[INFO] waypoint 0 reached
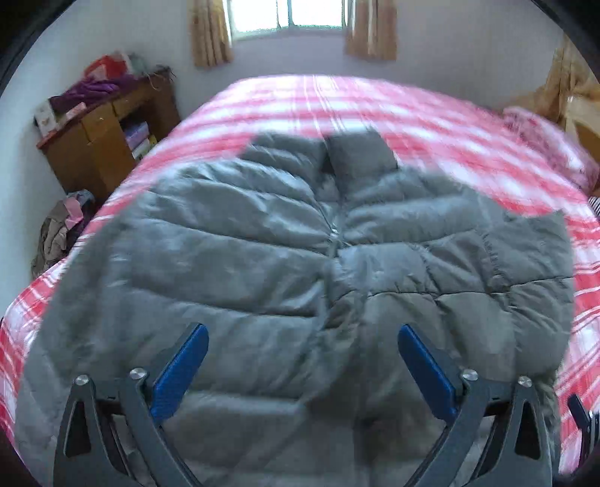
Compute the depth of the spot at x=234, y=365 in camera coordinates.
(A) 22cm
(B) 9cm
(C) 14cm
C
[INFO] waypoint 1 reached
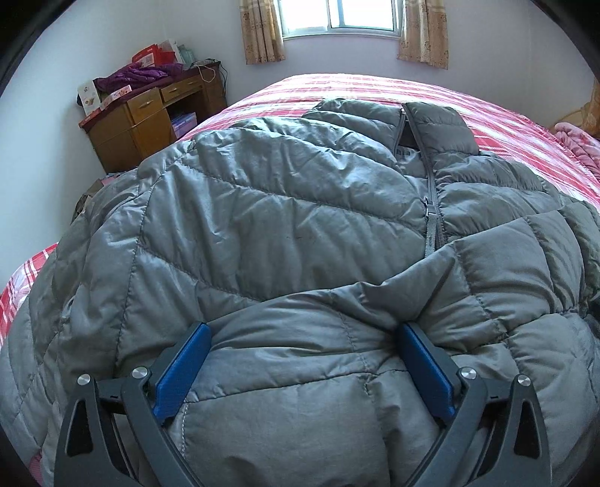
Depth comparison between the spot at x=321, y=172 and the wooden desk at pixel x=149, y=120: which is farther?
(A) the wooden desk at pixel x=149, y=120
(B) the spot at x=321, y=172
A
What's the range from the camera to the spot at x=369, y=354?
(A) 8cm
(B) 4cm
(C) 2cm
A
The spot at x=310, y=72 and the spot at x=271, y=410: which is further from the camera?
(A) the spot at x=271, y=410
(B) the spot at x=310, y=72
B
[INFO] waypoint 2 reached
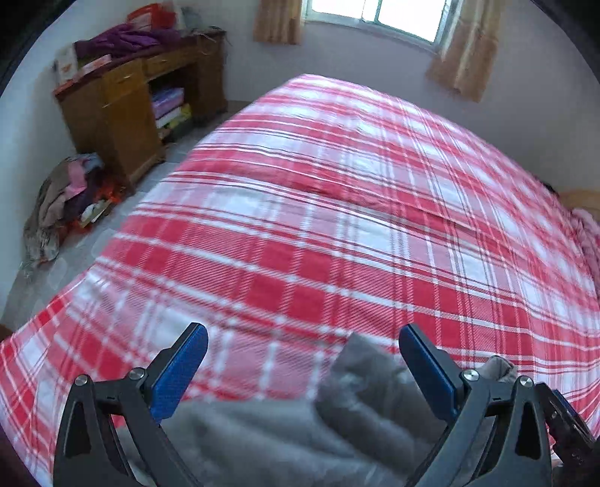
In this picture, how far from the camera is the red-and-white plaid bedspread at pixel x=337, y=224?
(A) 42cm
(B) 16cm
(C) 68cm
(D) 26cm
D
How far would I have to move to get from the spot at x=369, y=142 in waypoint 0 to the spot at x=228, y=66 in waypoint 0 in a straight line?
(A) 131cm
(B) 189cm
B
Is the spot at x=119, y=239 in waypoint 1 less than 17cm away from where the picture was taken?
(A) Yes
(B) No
A
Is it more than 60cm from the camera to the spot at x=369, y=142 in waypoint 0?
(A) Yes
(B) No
B
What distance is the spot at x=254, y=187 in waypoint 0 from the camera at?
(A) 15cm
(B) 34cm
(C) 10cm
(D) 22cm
D
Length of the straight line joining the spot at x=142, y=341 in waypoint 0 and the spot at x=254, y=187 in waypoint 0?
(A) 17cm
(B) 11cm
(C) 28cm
A
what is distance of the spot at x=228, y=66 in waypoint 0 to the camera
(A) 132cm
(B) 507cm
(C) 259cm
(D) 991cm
A
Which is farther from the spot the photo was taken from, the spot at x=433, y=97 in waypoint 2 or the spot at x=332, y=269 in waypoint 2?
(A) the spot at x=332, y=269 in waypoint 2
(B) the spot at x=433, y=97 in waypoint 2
B
